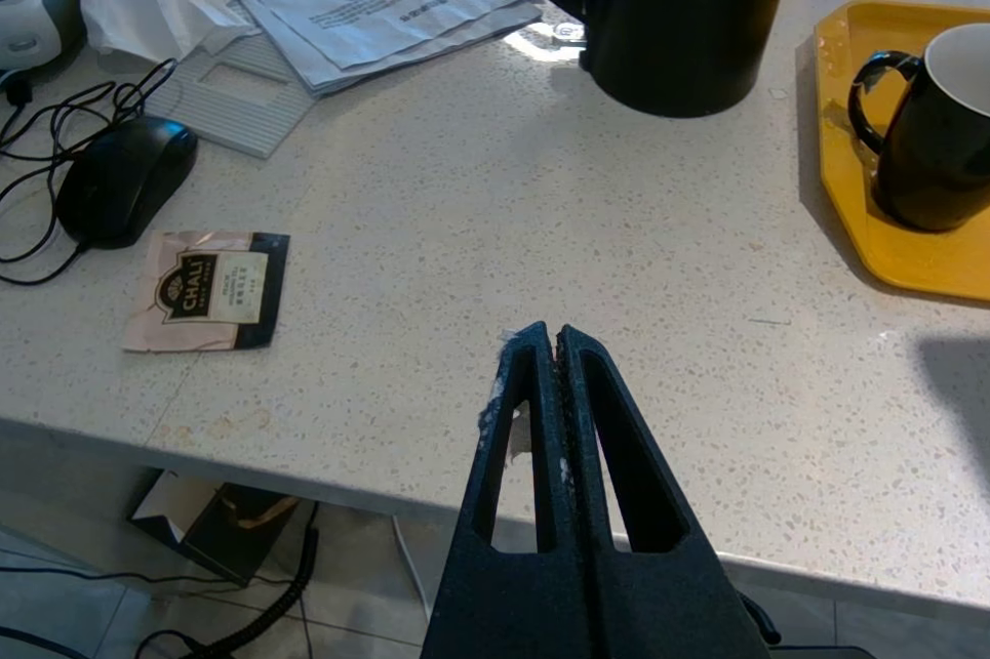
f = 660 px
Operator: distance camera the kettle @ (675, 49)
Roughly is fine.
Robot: 0.46 m
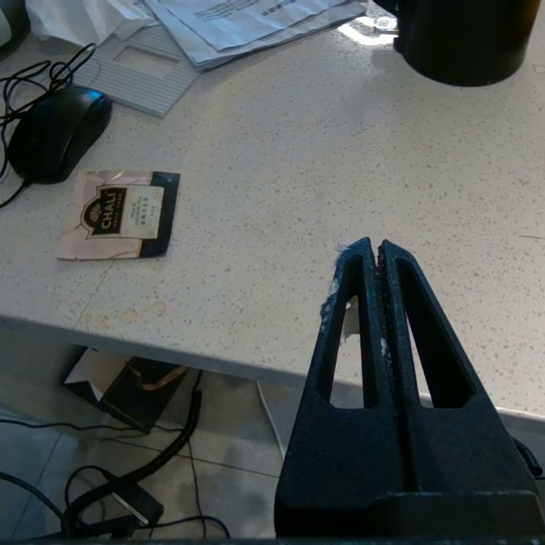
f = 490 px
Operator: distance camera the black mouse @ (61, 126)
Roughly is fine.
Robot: 0.45 m
